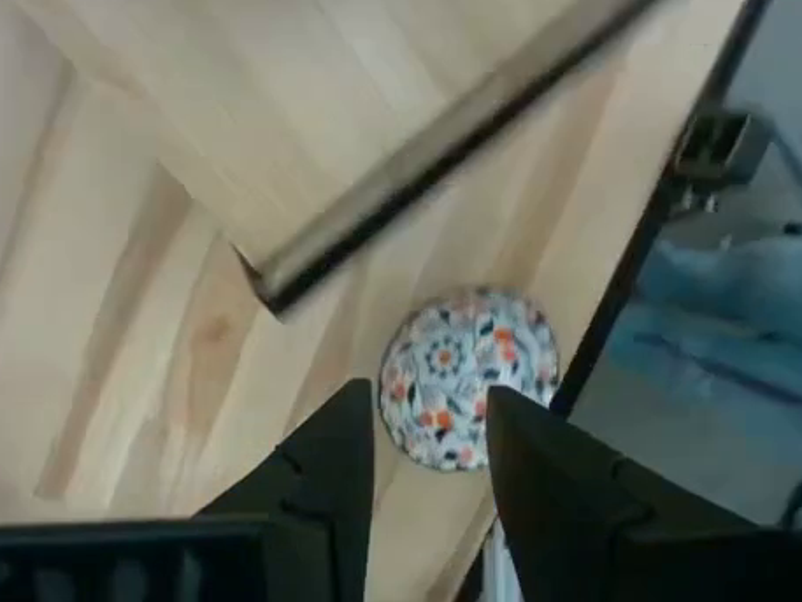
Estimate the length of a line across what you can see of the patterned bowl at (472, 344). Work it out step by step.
Actual span ~ 13.5 cm
Edges: (395, 441), (535, 306)
Span in pixels = sqrt((535 - 395)**2 + (441 - 306)**2) = 194 px
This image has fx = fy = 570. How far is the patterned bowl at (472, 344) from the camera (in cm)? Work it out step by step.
Distance = focal length * actual span / span in pixels = 570 * 13.5 / 194 = 39.7 cm
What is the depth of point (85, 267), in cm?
33.4
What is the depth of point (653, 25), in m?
0.440
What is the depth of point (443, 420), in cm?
39.1
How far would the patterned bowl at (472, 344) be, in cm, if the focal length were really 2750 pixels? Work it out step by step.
Distance = focal length * actual span / span in pixels = 2750 * 13.5 / 194 = 191.4 cm
